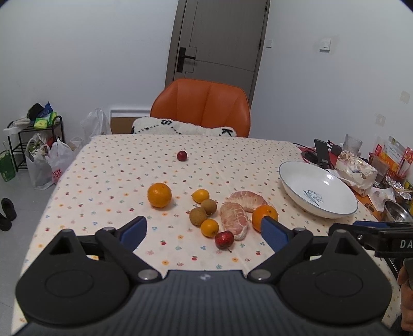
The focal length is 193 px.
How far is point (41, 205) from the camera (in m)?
1.069
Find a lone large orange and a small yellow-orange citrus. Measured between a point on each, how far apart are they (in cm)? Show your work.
Lone large orange: at (159, 194), depth ~ 27.8 cm
Small yellow-orange citrus: at (200, 195), depth ~ 31.1 cm
Offset in the image plane ~ 6.0 cm
Depth offset = 31.1 - 27.8 = 3.3 cm
Straight-line distance = sqrt(offset in the image plane**2 + depth offset**2) = sqrt(6.0**2 + 3.3**2) = 6.8 cm
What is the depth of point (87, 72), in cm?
127.3
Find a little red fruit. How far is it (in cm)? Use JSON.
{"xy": [224, 239], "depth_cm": 23.3}
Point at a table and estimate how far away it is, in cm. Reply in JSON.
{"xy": [108, 165], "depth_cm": 37.3}
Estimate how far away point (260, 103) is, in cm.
168.5
